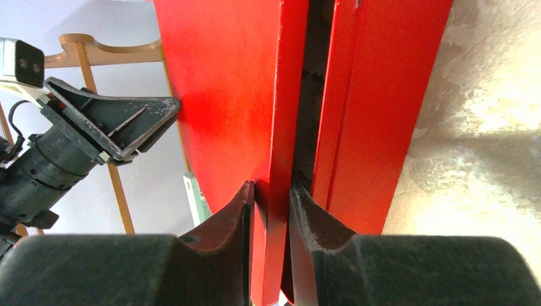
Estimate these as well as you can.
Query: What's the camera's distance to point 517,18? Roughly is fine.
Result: 10 centimeters
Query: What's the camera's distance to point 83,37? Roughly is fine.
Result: 38 centimeters
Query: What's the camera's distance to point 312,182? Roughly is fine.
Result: 13 centimeters
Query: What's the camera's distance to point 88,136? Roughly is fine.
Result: 28 centimeters
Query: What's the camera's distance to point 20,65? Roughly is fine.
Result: 27 centimeters
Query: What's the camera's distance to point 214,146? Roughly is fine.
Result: 21 centimeters
